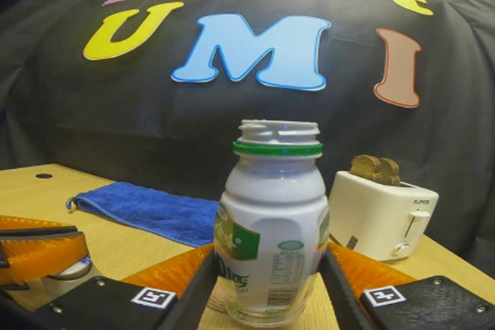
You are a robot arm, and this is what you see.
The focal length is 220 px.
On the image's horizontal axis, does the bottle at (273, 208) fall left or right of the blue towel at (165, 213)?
Right.
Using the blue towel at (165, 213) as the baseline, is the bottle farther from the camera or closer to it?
Closer.
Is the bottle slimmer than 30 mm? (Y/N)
N.
